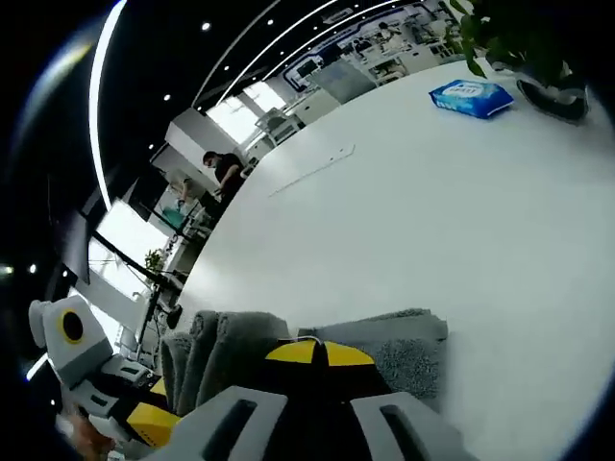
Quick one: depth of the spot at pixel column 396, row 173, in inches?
~10.7 inches.
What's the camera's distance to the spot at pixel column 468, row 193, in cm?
~17.3 centimeters.
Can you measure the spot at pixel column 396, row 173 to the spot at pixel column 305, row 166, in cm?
~31.9 centimeters.
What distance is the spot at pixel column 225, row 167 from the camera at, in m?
~1.964 meters.
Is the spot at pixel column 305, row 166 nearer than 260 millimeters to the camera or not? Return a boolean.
False
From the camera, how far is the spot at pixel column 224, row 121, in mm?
~3799 millimeters.
